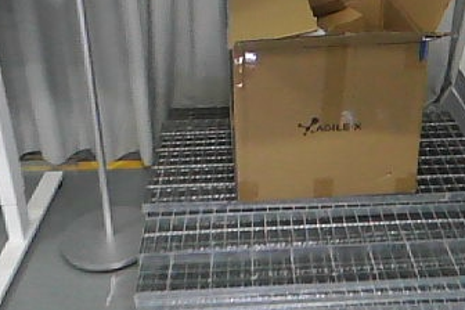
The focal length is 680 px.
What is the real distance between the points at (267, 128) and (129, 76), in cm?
74.5
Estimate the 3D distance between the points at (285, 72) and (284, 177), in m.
0.298
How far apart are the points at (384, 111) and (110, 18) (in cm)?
99.2
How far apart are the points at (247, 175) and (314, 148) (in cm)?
19.2
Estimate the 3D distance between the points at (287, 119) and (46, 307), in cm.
82.8
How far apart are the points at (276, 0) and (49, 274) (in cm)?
100.4
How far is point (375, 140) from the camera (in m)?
1.786
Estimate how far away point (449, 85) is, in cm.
234.7
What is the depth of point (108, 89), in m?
2.296
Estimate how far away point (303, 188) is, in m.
1.827
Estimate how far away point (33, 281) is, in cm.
191.7
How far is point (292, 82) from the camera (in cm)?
169.7
